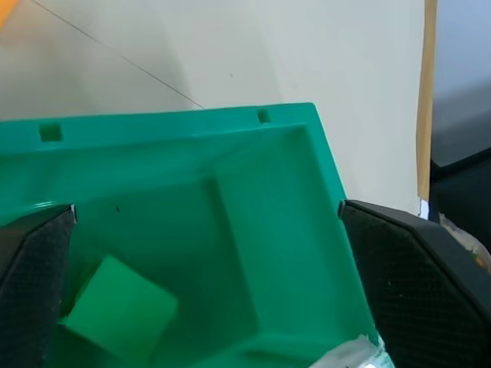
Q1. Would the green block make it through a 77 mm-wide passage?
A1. yes

